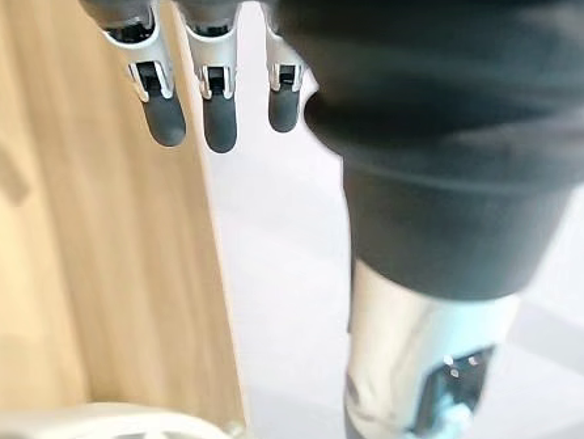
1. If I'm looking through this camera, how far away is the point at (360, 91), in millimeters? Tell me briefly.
The point at (360, 91) lies at roughly 52 mm from the camera.
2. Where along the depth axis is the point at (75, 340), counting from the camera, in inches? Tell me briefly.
The camera sees the point at (75, 340) at a depth of 4.7 in.
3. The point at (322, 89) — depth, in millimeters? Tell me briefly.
The point at (322, 89) appears at a camera distance of 58 mm.
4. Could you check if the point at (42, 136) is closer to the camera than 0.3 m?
Yes
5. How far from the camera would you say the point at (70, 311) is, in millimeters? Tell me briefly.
Relative to the camera, the point at (70, 311) sits at a depth of 117 mm.
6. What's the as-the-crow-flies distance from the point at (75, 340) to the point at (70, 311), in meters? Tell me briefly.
From the point at (75, 340) to the point at (70, 311) it is 0.009 m.
